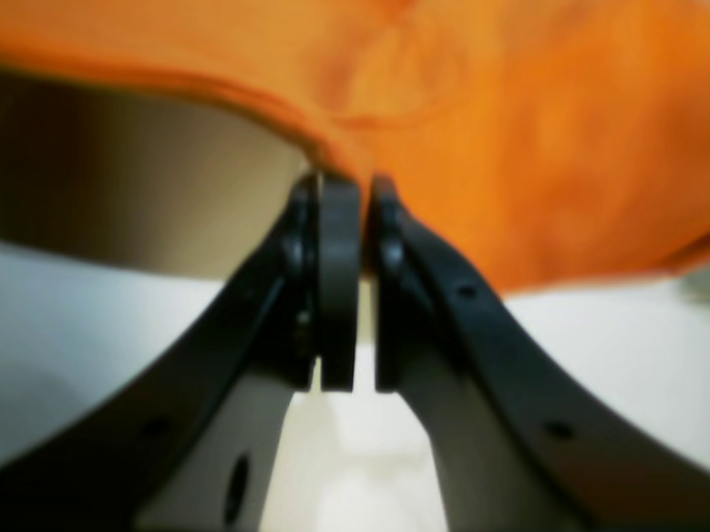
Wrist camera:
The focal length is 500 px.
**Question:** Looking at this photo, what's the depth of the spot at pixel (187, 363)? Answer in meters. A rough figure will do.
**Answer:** ~0.07 meters.

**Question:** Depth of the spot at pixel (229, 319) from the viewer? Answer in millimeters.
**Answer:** ~77 millimeters.

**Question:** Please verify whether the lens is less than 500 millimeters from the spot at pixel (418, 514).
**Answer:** Yes.

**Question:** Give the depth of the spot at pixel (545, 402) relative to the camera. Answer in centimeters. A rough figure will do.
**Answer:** ~6 centimeters.

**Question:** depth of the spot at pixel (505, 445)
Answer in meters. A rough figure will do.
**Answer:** ~0.06 meters.

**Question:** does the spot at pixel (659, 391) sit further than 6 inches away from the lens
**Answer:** Yes.

